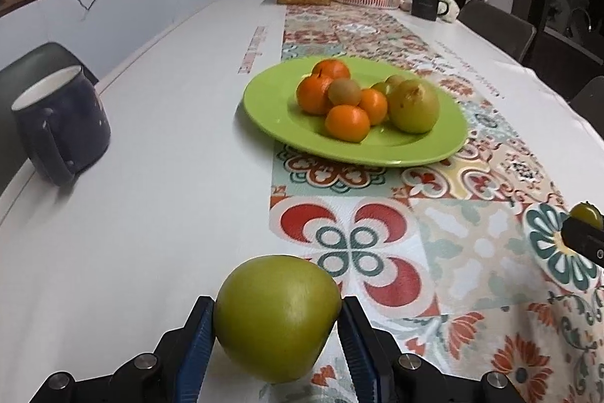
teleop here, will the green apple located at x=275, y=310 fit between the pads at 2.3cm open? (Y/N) N
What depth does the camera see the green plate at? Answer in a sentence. The green plate has a depth from the camera of 27.4cm.
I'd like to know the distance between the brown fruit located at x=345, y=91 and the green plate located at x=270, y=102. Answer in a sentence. Taking depth into account, the brown fruit located at x=345, y=91 and the green plate located at x=270, y=102 are 7.6cm apart.
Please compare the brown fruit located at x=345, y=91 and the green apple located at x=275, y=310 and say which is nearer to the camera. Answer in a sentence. Of the brown fruit located at x=345, y=91 and the green apple located at x=275, y=310, nearest the camera position is the green apple.
